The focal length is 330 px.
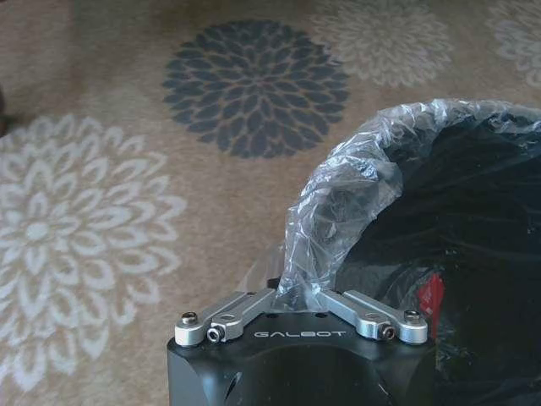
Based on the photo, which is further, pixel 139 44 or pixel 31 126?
pixel 139 44

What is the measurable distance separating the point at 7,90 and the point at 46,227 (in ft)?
0.990

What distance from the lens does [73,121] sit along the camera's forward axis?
0.598m

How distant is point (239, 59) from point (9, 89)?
17.24 inches

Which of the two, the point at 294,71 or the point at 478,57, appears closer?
the point at 294,71

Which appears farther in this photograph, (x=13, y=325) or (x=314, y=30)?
(x=314, y=30)

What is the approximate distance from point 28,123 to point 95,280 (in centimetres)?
32.7

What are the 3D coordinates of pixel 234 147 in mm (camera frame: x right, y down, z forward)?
(-67, -109, 606)

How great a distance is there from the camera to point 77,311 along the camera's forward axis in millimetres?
469

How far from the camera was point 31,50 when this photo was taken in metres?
0.657

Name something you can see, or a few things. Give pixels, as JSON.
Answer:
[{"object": "clear plastic liner", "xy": [338, 199]}]

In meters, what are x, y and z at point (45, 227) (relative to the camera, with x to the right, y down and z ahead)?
(-0.353, 0.031, 0.514)

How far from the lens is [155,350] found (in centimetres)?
45.8

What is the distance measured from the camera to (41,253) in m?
0.498

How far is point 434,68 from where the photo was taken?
732 mm

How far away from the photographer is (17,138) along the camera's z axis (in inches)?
22.59

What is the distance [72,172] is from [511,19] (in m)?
1.059

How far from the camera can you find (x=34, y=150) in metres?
0.567
